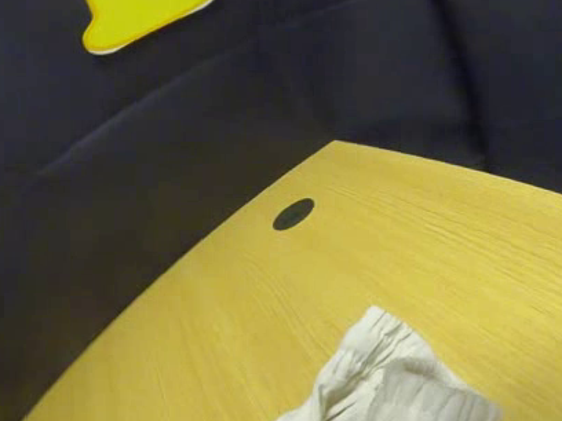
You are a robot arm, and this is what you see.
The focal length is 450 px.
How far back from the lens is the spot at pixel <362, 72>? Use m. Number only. 0.63
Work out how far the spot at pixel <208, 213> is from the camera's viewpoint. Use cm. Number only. 63
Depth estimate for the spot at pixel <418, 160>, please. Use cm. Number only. 50
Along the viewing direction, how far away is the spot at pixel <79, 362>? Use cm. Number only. 57
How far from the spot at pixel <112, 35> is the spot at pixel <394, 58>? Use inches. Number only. 16
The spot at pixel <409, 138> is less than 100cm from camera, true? yes
